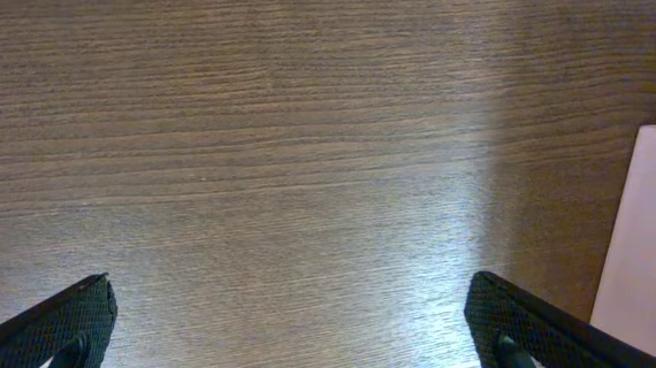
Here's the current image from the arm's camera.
How much farther forward along the gripper's pointing direction is the container at [632, 240] than the fingertips? Answer: 3.7 inches
What's the horizontal offset of the container at [632, 240] from the tool tip in this view? Answer: right by 7.5 inches
